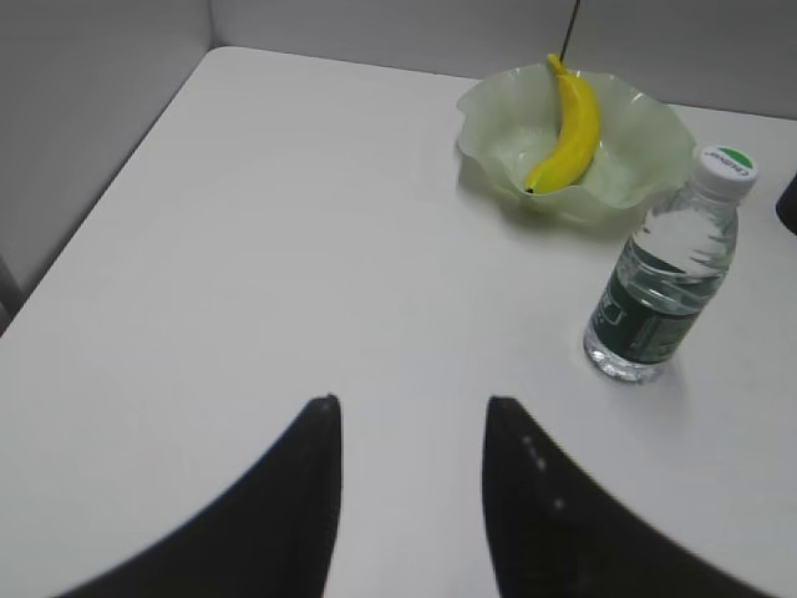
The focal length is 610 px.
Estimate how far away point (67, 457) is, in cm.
36.4
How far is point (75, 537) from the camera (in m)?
0.335
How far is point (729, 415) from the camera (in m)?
0.423
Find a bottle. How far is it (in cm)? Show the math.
Location: (660, 287)
Edge pixels: (632, 234), (715, 292)
Apparent span = sqrt((715 - 632)^2 + (292 - 234)^2) = 101 px
Real span: about 5.8 cm
Distance = focal length * real span / apparent span = 610 * 5.8 / 101 = 35.0 cm
